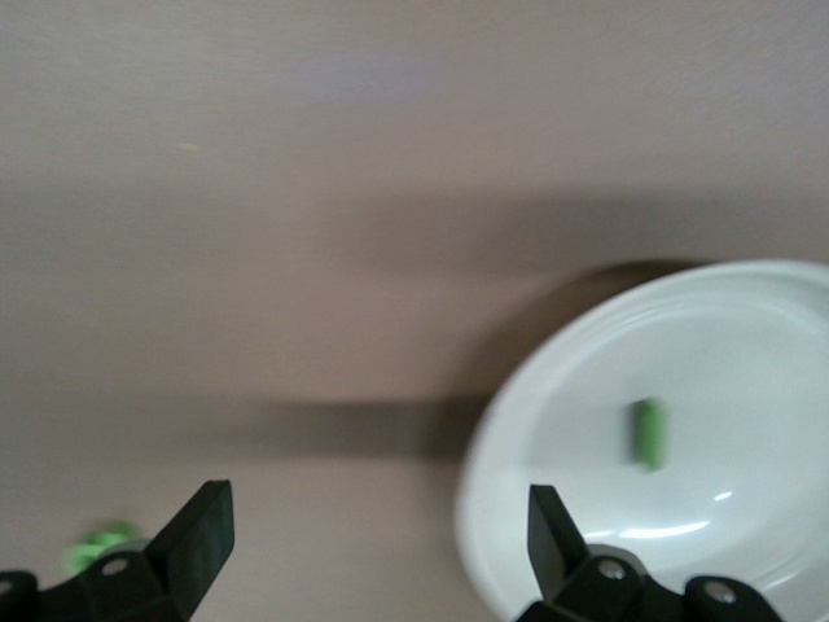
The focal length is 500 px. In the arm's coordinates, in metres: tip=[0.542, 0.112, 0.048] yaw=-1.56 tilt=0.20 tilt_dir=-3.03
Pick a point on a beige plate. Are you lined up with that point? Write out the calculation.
Beige plate: at (777, 337)
Going straight down, the gripper lands at: (388, 415)
Error right in the image ≈ 0.157 m
Error up in the image ≈ 0.034 m
Image right, in the arm's axes = (cos(yaw), sin(yaw)) = (cos(-1.56), sin(-1.56)) = (0.011, -1.000)
Image up, in the arm's axes = (-sin(yaw), cos(yaw)) = (1.000, 0.011)
Move = error right × image right + error up × image up = 0.157 × (0.011, -1.000) + 0.034 × (1.000, 0.011) = (0.036, -0.157) m
Target = tip + move = (0.542, 0.112) + (0.036, -0.157) = (0.578, -0.045) m
Distance to move = √(0.036² + (-0.157)²) = 0.161 m
Lined up (within 0.02 m)? 0.161 ≥ 0.02, so no
